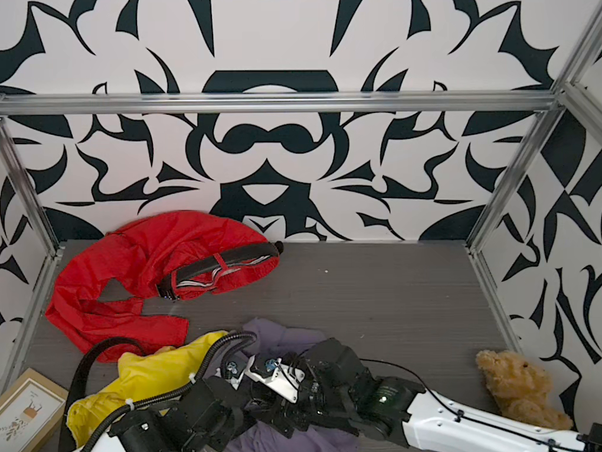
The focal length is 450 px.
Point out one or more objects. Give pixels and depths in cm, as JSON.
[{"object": "framed picture", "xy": [12, 426], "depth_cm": 89.5}, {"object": "black belt in red trousers", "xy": [167, 288], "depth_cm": 103.7}]
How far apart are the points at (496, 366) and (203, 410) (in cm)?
66.0
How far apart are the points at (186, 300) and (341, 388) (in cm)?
56.4
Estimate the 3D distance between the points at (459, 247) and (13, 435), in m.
1.189
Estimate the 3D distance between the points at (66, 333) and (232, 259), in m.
0.405
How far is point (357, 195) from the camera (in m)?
1.161
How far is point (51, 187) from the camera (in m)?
1.125
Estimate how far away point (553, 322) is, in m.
0.969
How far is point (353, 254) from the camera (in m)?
1.252
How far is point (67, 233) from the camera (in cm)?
125.4
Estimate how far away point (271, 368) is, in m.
0.666
